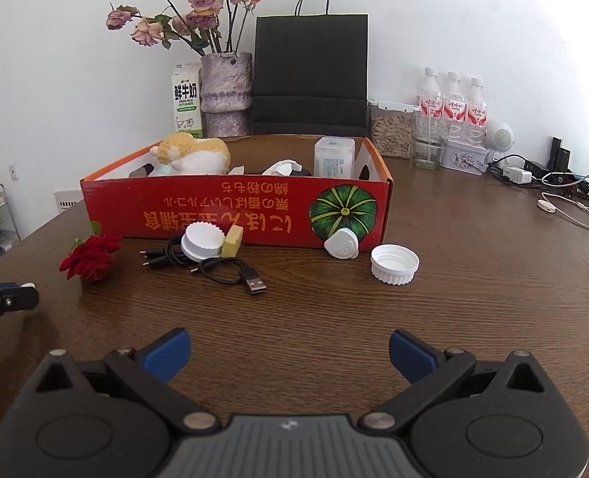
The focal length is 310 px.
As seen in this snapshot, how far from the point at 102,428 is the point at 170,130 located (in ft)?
3.018

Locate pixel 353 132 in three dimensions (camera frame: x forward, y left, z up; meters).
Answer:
(0.628, -0.127, 0.232)

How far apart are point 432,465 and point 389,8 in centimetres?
82.5

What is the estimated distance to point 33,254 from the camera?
28.0cm

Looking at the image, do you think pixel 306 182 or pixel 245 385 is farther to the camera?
pixel 306 182

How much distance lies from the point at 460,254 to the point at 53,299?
1.301ft

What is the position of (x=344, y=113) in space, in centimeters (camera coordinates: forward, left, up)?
(61.3, -10.7, 27.0)

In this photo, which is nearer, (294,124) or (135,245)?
(135,245)

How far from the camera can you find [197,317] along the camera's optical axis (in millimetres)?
203

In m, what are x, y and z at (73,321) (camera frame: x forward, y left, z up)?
(0.190, 0.175, -0.062)

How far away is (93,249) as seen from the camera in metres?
0.216

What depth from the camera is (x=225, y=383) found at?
0.157 metres

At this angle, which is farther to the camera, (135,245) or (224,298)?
(135,245)

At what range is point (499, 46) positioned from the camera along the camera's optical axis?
1.739 feet

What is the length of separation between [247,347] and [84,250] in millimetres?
159

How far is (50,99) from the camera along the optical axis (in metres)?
0.824

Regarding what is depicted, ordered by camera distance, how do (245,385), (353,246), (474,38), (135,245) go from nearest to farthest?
(245,385) < (353,246) < (135,245) < (474,38)

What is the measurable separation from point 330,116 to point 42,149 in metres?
1.206

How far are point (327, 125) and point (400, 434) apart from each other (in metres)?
0.652

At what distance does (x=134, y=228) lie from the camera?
297mm

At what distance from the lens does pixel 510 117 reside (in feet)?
1.998

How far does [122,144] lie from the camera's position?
34.23 inches

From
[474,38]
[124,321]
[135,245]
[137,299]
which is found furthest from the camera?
[474,38]
